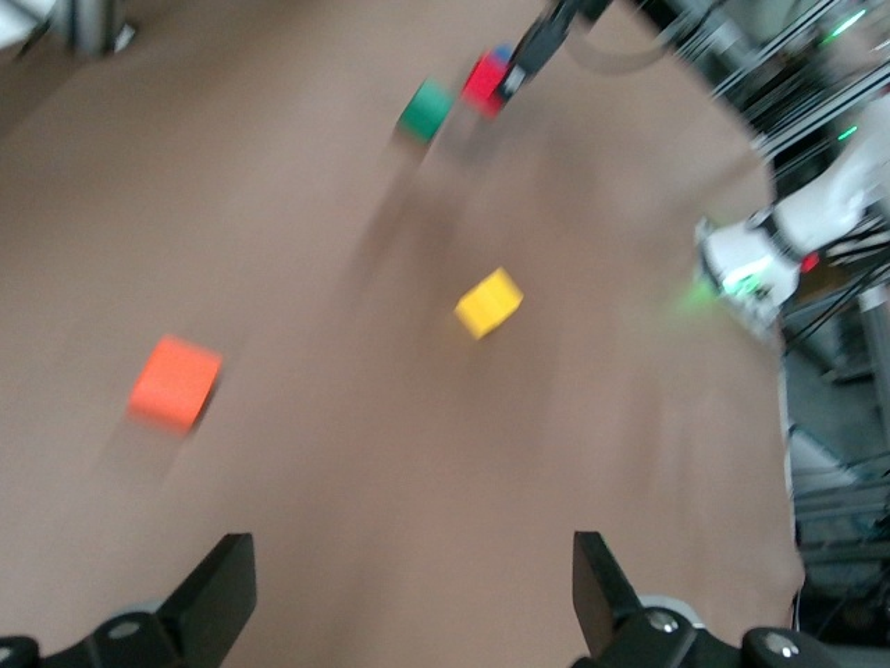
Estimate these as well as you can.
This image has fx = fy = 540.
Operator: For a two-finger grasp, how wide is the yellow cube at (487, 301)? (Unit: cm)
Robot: Probably around 5.4cm.
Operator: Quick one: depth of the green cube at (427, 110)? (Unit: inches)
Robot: That's 28.6in.
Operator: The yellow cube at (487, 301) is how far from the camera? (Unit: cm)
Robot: The depth is 65.0cm.
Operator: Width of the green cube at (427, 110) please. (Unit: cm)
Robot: About 5.1cm across.
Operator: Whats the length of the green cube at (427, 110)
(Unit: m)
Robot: I'd say 0.077m.
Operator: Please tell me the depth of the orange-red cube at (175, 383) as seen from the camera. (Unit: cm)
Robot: The camera is 43.1cm from the orange-red cube at (175, 383).
